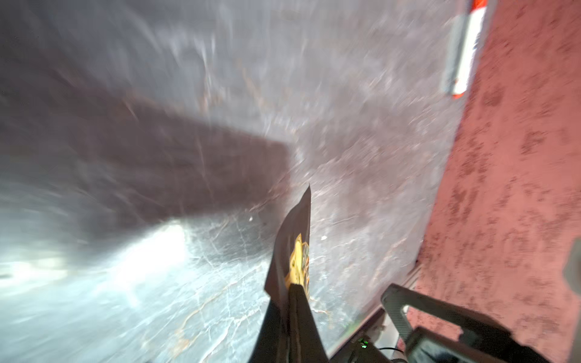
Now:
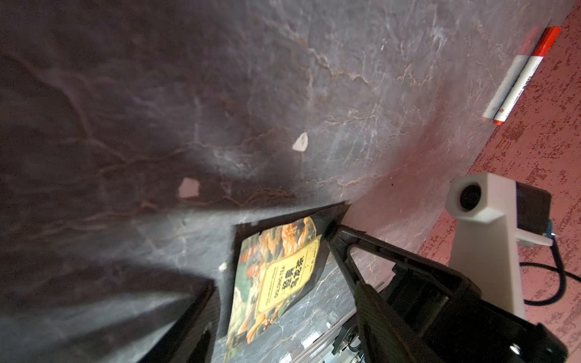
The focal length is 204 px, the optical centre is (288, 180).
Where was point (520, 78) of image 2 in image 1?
[464, 39]
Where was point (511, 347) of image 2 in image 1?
out of view
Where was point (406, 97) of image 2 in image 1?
[173, 130]
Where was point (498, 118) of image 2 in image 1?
[456, 90]
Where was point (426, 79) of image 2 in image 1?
[210, 96]
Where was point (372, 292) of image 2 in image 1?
on the gripper
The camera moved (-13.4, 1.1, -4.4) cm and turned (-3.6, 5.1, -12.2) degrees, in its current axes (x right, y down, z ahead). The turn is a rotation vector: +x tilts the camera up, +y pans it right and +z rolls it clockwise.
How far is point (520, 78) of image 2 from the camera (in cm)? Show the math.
Same point in image 1: (464, 39)
Lens distortion: small, but non-square pixels can throw off triangulation
Estimated depth ≈ 35.4 cm
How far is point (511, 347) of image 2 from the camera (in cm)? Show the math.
Same point in image 1: out of view, so can't triangulate
Estimated depth ≈ 10.2 cm
